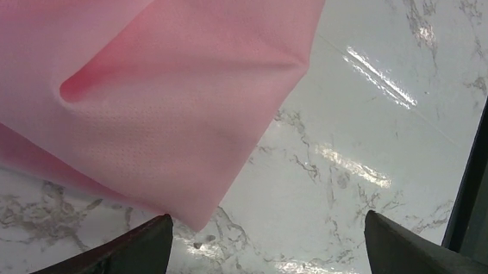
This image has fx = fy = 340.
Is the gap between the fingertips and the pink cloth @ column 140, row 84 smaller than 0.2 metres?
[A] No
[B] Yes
[B] Yes
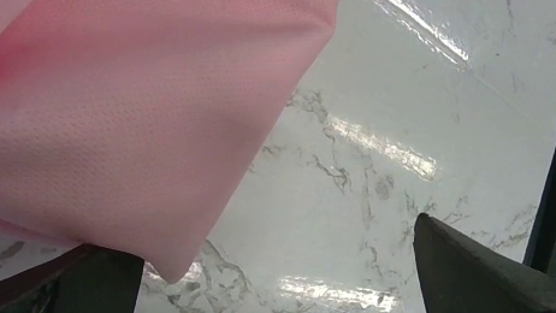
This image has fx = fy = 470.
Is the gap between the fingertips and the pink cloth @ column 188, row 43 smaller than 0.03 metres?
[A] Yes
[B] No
[B] No
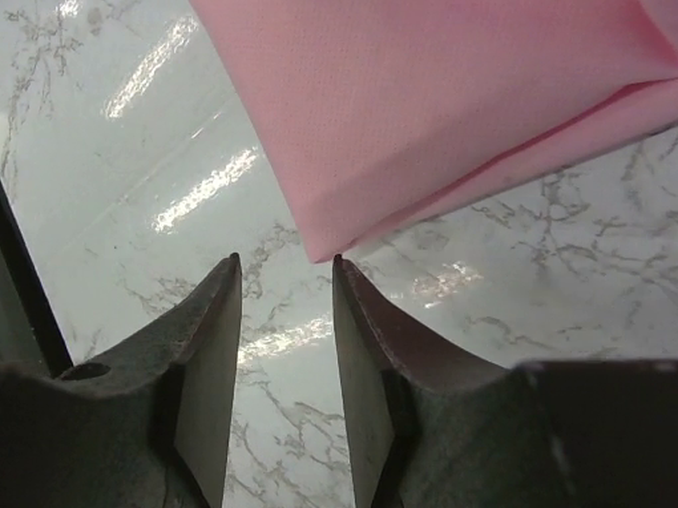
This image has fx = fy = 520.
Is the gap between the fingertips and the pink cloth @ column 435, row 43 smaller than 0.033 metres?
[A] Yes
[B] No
[B] No
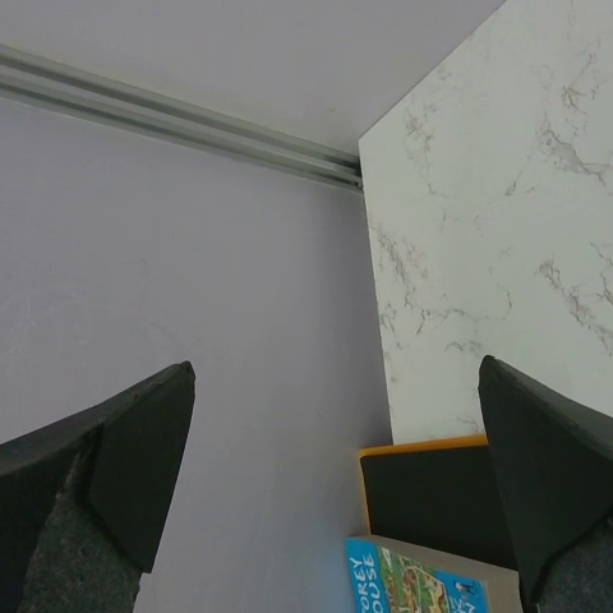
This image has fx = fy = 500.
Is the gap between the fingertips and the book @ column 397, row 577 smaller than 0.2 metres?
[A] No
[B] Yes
[A] No
